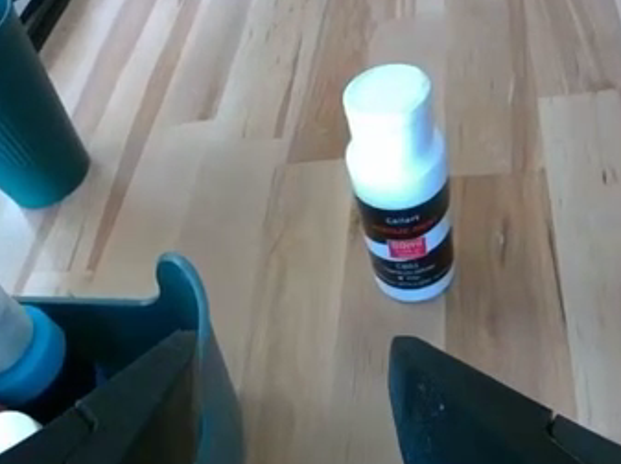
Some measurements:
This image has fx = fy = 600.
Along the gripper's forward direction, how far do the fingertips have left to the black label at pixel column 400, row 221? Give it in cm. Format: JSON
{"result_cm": 10.6}
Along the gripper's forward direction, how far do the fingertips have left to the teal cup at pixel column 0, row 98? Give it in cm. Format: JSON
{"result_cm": 21.9}
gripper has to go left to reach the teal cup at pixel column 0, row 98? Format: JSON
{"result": true}
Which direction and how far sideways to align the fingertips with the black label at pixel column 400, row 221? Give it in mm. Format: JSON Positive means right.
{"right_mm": 45}
